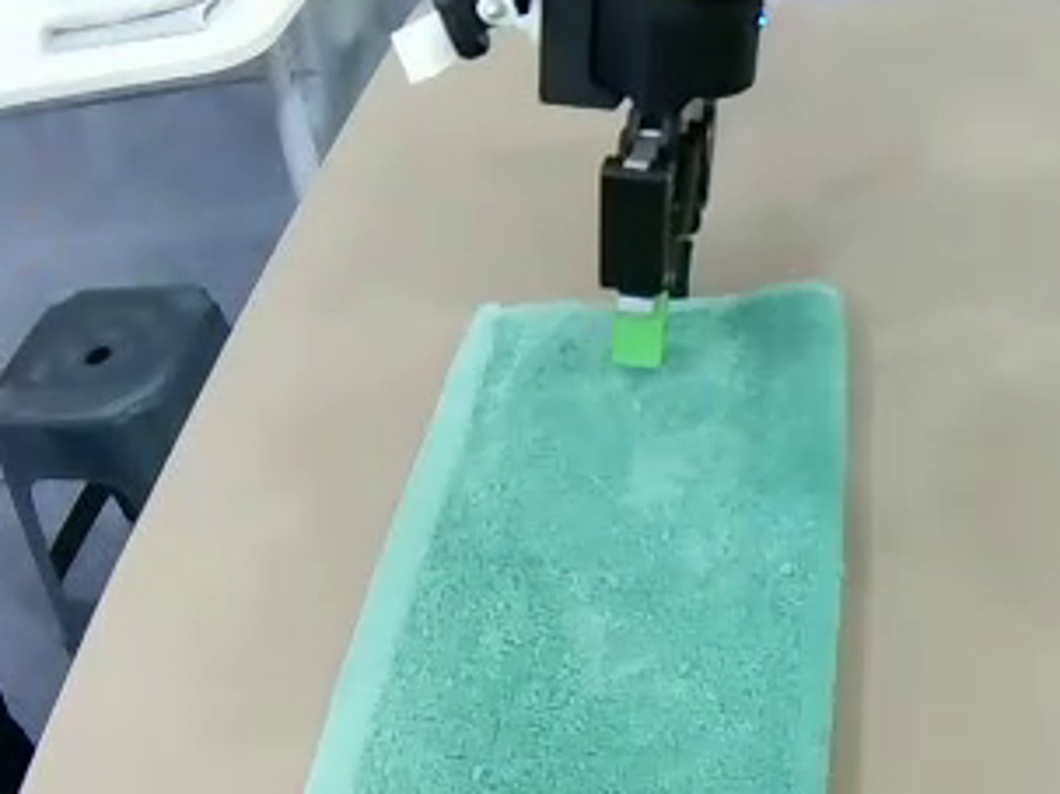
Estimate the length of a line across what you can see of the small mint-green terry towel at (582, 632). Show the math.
True span ~ 18.4 cm
Edges: (363, 617), (834, 650)
Span in the image = sqrt((834 - 363)**2 + (650 - 617)**2) = 472 px
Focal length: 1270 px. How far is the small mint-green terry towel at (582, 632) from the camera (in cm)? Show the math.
Depth = focal length * true span / span in the image = 1270 * 18.4 / 472 = 49.5 cm
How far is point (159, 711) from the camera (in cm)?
46.5
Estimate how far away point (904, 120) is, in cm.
74.4
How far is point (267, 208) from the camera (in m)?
2.387
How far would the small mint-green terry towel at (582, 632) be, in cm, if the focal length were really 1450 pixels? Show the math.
Depth = focal length * true span / span in the image = 1450 * 18.4 / 472 = 56.5 cm
